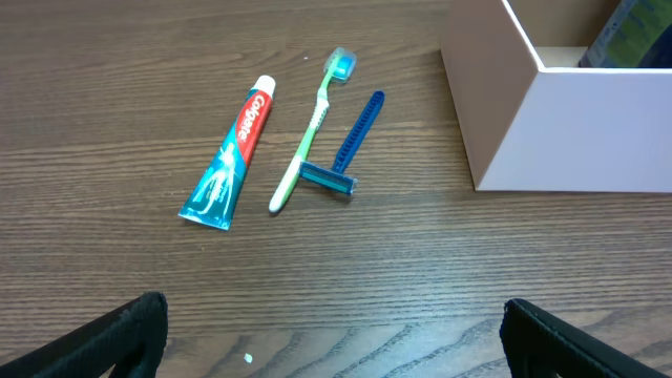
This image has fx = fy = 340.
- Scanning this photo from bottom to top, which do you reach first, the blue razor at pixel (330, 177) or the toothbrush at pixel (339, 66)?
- The blue razor.
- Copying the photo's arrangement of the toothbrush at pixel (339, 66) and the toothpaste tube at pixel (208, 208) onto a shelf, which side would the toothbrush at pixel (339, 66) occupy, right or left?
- Right.
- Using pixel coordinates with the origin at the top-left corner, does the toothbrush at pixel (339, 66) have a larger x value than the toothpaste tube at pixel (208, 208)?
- Yes.
